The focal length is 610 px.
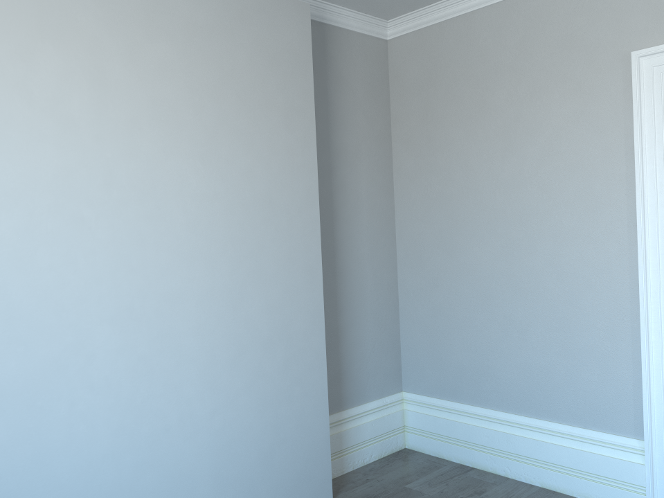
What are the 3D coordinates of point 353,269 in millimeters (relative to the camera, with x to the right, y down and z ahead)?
(131, 122, 3746)

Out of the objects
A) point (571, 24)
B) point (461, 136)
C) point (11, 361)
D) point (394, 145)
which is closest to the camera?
point (11, 361)

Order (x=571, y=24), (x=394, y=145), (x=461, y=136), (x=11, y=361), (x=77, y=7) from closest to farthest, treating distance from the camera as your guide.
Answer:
(x=11, y=361), (x=77, y=7), (x=571, y=24), (x=461, y=136), (x=394, y=145)

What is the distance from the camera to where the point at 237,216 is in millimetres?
2838

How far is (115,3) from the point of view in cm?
245

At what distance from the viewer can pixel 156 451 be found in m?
2.55

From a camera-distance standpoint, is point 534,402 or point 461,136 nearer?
point 534,402

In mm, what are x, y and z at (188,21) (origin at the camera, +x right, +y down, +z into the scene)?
(-623, -991, 2673)

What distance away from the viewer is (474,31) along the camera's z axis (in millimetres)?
3506

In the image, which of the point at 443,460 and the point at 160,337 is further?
the point at 443,460

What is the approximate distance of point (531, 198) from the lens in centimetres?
330

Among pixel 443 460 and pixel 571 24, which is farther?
pixel 443 460

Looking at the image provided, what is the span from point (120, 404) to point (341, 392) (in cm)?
153

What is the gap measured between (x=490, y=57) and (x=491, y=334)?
1571 millimetres

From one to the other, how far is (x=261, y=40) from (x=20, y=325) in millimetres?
1663

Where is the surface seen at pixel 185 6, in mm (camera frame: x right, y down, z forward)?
(-634, -1051, 2665)

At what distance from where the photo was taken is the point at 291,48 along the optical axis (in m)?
3.07

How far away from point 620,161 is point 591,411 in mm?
1264

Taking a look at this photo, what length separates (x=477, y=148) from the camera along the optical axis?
353cm

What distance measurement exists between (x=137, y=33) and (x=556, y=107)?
2.07 meters

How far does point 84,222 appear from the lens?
2.36 m

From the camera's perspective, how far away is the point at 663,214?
2.81m

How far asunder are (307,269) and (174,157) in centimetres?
90
